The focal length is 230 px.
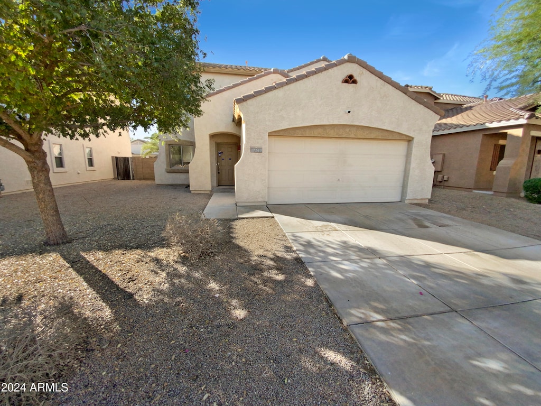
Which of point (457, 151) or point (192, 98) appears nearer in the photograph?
point (192, 98)

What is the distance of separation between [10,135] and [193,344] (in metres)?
5.09

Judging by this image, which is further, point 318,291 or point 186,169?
point 186,169

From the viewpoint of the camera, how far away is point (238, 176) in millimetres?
7801

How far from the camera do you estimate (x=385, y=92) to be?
314 inches

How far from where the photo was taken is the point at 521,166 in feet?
33.2

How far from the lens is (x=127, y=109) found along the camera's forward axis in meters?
4.68

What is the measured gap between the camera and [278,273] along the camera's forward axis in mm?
3738

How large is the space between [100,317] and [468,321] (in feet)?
14.3

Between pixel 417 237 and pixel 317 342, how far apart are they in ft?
14.4

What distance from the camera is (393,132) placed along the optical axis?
8500mm

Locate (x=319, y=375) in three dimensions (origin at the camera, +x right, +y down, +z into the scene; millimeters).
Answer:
(442, 1538, 2033)

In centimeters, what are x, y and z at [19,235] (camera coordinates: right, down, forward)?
(-573, 74, 520)

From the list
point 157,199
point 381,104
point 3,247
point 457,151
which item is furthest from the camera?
point 457,151

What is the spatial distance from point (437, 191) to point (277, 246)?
1134 centimetres

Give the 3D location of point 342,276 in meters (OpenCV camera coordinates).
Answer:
(1.16, 1.17, 3.65)

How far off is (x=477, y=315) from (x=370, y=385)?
194 centimetres

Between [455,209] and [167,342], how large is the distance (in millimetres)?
10245

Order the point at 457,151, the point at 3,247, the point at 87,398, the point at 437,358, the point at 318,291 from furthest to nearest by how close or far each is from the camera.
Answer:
1. the point at 457,151
2. the point at 3,247
3. the point at 318,291
4. the point at 437,358
5. the point at 87,398

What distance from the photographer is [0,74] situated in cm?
262

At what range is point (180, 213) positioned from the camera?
6.96 meters

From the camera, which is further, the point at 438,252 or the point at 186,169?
the point at 186,169

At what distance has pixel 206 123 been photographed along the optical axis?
11047mm
